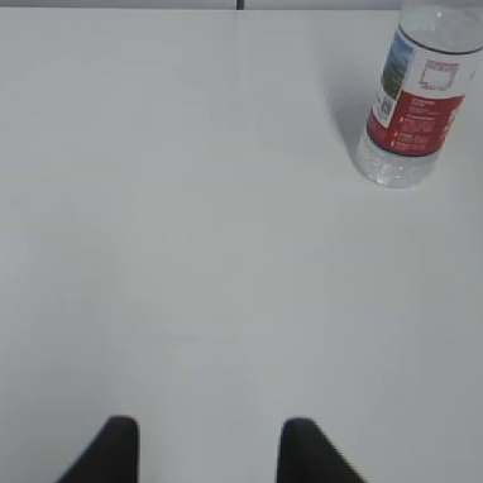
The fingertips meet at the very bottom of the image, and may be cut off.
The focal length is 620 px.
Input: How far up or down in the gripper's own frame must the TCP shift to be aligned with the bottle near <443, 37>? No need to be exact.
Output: up 8 cm
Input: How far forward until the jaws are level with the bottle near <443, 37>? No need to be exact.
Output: ~33 cm
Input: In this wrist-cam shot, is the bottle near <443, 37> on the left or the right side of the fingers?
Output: right
